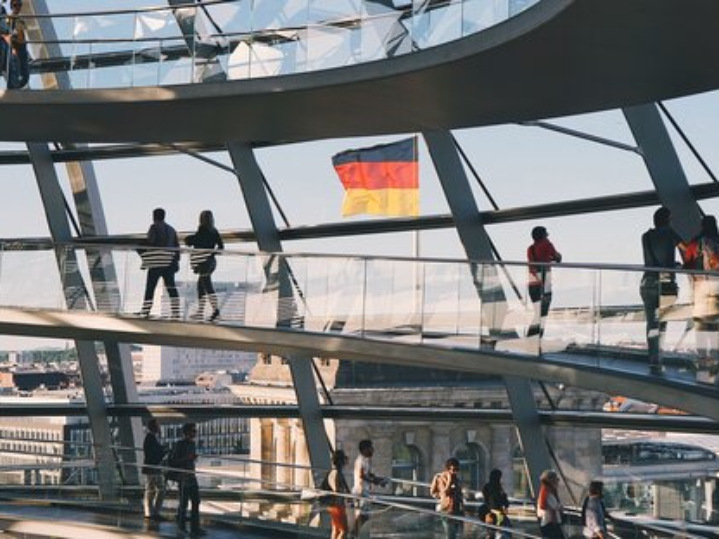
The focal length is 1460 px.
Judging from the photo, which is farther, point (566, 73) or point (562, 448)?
point (562, 448)

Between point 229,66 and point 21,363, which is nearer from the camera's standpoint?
point 229,66

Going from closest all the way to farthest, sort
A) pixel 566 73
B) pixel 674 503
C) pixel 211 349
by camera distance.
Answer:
1. pixel 566 73
2. pixel 674 503
3. pixel 211 349

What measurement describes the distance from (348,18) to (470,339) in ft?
18.4

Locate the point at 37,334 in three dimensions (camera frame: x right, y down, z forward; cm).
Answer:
(-545, 110, 2489)

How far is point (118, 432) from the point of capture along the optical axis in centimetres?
2776

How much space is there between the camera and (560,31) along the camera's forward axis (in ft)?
46.8

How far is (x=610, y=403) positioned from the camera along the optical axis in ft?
72.4

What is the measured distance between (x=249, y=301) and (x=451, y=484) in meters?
5.09

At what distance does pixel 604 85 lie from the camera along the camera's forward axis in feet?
56.0

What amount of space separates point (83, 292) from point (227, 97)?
426 centimetres

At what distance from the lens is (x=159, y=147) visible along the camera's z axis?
26.7 meters

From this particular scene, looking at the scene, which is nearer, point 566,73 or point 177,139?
point 566,73

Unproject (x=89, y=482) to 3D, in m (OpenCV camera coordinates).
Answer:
(-4.67, 3.69, 25.39)

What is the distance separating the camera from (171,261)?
22209mm

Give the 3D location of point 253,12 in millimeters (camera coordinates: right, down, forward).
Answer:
(-1705, -4122, 23473)

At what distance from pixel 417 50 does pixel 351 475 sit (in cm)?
1075

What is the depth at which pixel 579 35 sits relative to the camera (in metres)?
14.4

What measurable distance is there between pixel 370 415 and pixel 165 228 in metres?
4.86

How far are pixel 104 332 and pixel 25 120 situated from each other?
3.56m

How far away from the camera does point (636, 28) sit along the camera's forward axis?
45.5 feet

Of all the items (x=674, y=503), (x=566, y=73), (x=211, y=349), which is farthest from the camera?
(x=211, y=349)

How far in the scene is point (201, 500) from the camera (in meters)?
23.1
